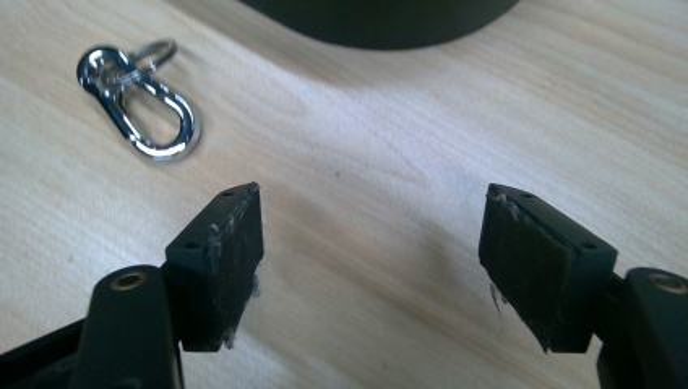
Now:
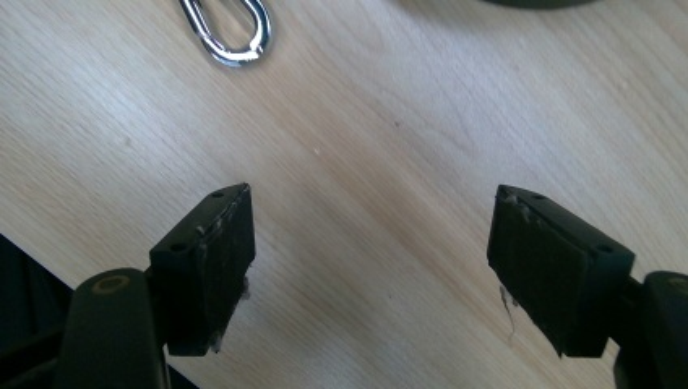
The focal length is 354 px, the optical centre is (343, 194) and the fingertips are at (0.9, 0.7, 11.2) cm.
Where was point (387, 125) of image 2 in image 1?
[327, 178]
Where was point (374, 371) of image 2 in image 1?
out of view
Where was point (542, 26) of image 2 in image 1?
[448, 56]
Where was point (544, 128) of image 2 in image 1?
[487, 141]
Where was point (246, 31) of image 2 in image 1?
[175, 128]
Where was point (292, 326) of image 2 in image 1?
out of view
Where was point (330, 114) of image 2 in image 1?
[268, 181]
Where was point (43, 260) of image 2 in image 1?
out of view
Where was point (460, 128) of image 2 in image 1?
[401, 162]
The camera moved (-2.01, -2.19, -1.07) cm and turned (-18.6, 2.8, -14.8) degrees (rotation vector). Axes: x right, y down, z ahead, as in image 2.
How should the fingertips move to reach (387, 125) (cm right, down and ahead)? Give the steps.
In image 1: (327, 178)
Lens distortion: small
With the camera's turn undone = (327, 178) rotated by (18.6, -2.8, 14.8) degrees = (328, 52)
Parallax in y = 52 − 125 = -73 px
Pixels from centre = 52 − 194 = -142 px
Depth = (focal length × move down − pixels from centre × move ahead) ÷ parallax = (354 × (-2.19) − (-142) × (-1.07)) ÷ (-73) = (-775.26 − 151.94) ÷ (-73) = -927.2 ÷ (-73) = 12.7 cm
Right of the camera = (x − centre x) × depth ÷ focal length = (387 − 343) × 12.7 ÷ 354 = 1.6 cm
Down from the camera = (y − centre y) × depth ÷ focal length = (125 − 194) × 12.7 ÷ 354 = -2.5 cm
From the fingertips = (right, down, depth) − fingertips = (1.6, -2.5, 12.7) − (0.9, 0.7, 11.2) = (0.7, -3.2, 1.5) cm
Between the fingers? no
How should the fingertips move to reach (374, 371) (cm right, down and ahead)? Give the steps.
In image 1: out of view, so can't triangulate
Depth by eye ≈ 13.9 cm
Right of the camera = (x − centre x) × depth ÷ focal length = (374 − 343) × 13.9 ÷ 354 = 1.2 cm
Down from the camera = (y − centre y) × depth ÷ focal length = (371 − 194) × 13.9 ÷ 354 = 7.0 cm
From the fingertips = (right, down, depth) − fingertips = (1.2, 7.0, 13.9) − (0.9, 0.7, 11.2) = (0.3, 6.3, 2.7) cm
Between the fingers? no
